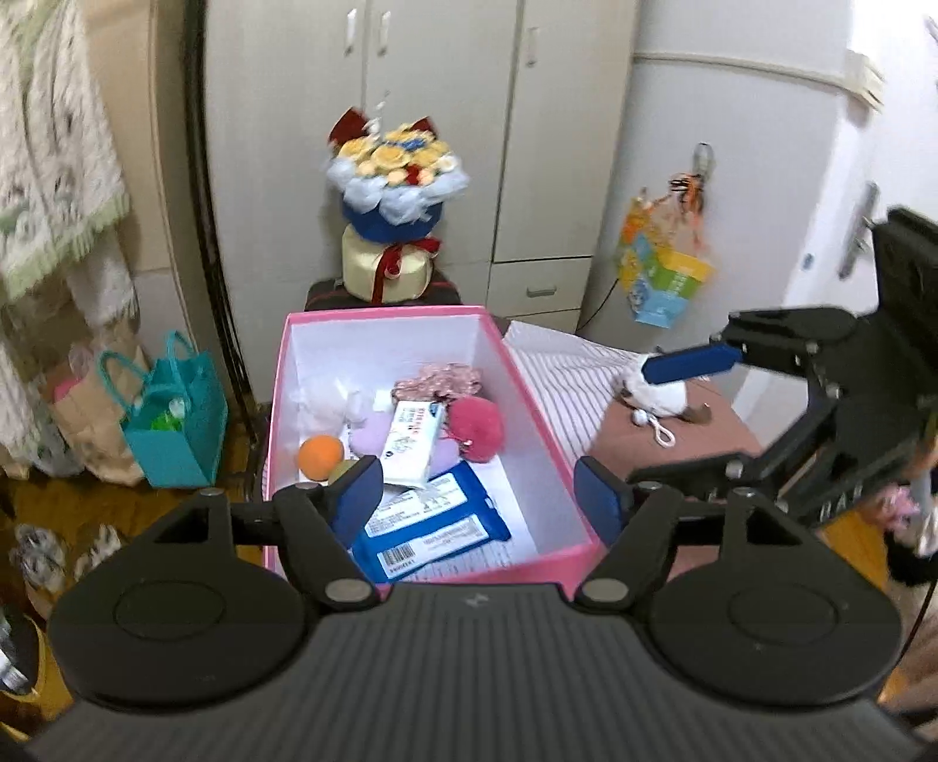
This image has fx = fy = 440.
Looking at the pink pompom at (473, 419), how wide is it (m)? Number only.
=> 0.050
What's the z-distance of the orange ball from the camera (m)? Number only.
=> 0.357
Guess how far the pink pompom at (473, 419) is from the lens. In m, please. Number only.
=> 0.394
